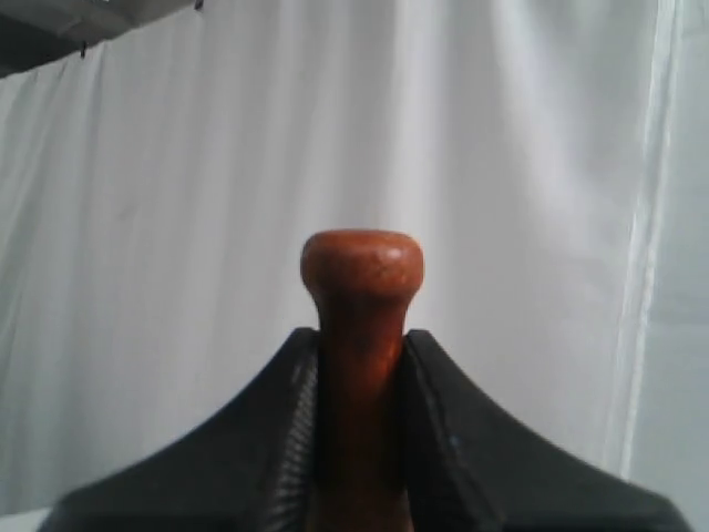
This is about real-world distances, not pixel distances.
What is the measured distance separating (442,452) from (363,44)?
652 millimetres

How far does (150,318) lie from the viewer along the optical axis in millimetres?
948

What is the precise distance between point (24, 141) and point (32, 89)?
0.136 meters

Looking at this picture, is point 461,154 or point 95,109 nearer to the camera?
point 461,154

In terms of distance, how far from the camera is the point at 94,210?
1132 millimetres

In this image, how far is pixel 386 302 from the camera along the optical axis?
0.103 meters

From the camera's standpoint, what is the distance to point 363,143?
0.648m

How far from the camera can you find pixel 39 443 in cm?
117.1

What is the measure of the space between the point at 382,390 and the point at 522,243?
46.2 centimetres

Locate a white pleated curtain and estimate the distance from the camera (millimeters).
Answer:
[167,222], 939 millimeters

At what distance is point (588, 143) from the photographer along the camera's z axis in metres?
0.499

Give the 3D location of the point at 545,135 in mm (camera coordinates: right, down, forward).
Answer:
(182, -102, 522)

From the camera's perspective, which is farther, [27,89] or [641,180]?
[27,89]

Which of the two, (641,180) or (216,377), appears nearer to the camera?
(641,180)

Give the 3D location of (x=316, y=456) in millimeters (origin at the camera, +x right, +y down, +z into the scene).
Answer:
(-5, 26, 67)

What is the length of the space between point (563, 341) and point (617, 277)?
0.240 ft

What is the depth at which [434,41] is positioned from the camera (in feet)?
1.983

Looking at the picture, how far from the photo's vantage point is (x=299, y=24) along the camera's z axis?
2.464ft
